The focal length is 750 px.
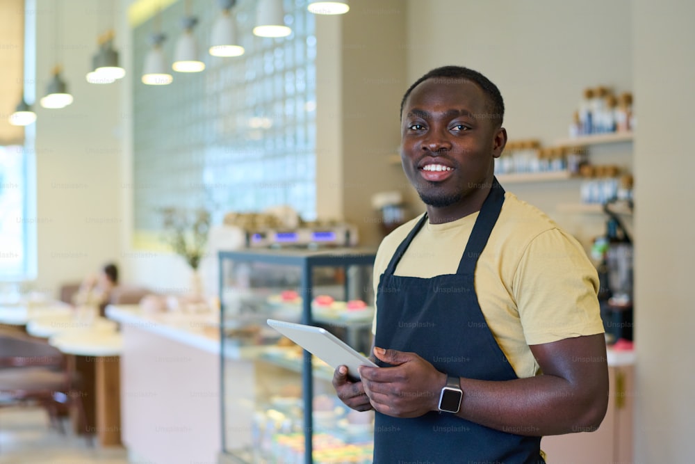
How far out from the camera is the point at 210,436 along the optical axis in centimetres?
376

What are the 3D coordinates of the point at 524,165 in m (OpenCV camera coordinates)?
(1.03, -0.38, 4.35)

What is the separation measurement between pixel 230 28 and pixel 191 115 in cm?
373

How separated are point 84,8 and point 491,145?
9275 mm

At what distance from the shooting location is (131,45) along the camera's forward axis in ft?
30.2

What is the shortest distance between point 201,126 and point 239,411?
4.57 metres

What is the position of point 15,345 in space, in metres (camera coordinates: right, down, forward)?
(-2.27, 0.78, 5.11)

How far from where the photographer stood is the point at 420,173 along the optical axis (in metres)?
1.37

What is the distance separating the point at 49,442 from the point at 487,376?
5.04m

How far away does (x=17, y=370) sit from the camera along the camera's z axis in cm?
538

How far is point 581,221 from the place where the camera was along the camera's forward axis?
4121 mm

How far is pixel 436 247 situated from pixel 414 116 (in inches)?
10.0

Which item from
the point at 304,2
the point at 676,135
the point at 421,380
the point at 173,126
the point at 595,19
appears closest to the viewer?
the point at 421,380

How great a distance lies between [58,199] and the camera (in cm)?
924

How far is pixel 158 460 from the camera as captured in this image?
4.44 meters

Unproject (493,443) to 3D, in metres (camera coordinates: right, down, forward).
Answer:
(0.26, 0.37, 1.32)

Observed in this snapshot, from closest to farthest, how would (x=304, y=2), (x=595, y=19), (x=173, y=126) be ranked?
(x=595, y=19) → (x=304, y=2) → (x=173, y=126)

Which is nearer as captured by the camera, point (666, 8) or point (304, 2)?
point (666, 8)

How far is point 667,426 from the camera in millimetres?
2705

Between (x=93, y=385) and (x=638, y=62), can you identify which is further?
(x=93, y=385)

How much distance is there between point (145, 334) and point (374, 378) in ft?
11.7

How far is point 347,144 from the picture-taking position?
17.0 feet

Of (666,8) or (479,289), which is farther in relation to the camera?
(666,8)
